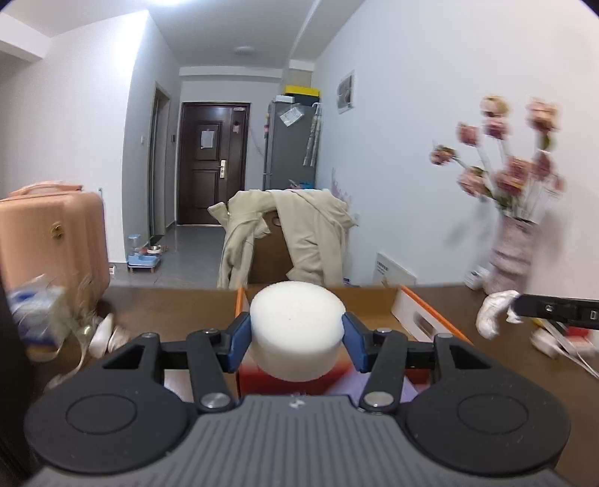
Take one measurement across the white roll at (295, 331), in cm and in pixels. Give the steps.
Real size ~ 4.5 cm
Endpoints: (251, 328), (342, 335)
Size in the image = sqrt((342 - 251)**2 + (335 - 328)**2) = 91 px
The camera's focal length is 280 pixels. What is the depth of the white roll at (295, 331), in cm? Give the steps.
Depth = focal length * real size / size in the image = 280 * 4.5 / 91 = 13.8 cm
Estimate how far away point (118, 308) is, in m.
0.48
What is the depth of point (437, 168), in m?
1.07
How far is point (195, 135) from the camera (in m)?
4.14
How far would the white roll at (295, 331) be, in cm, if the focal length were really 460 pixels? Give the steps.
Depth = focal length * real size / size in the image = 460 * 4.5 / 91 = 22.7 cm
